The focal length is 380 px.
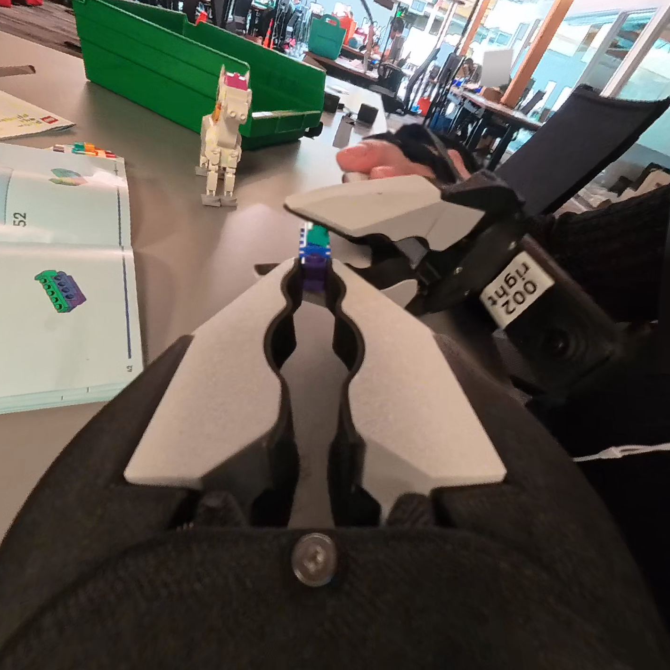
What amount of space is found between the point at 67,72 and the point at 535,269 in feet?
2.168

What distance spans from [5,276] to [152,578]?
0.213 meters

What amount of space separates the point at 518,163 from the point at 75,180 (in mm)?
1082

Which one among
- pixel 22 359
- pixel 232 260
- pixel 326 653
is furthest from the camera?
pixel 232 260

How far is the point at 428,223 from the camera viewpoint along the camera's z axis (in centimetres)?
16.2

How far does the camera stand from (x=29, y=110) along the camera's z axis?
35.8 centimetres

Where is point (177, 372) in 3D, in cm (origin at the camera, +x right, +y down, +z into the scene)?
(-3.5, 0.8, 8.4)

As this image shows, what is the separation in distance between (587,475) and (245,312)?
0.251m

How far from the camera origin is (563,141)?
0.868 m

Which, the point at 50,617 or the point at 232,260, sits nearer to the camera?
the point at 50,617

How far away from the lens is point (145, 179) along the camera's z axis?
1.117 ft

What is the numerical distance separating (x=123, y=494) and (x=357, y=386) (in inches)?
1.83

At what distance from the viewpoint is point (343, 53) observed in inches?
153.71

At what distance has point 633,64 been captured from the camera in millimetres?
4471

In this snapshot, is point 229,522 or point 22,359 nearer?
point 229,522

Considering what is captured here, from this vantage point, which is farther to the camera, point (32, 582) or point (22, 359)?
point (22, 359)

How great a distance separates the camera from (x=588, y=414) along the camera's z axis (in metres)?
0.279

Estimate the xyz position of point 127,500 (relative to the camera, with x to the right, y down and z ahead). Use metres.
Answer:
(-0.033, 0.026, 0.062)

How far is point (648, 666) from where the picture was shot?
0.165ft

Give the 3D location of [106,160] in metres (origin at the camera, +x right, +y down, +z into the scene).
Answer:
(-0.195, -0.150, 0.301)

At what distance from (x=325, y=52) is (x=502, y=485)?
425.9cm

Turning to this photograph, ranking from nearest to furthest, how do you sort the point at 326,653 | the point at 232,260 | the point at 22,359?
the point at 326,653 → the point at 22,359 → the point at 232,260

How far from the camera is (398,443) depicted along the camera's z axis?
2.85 inches
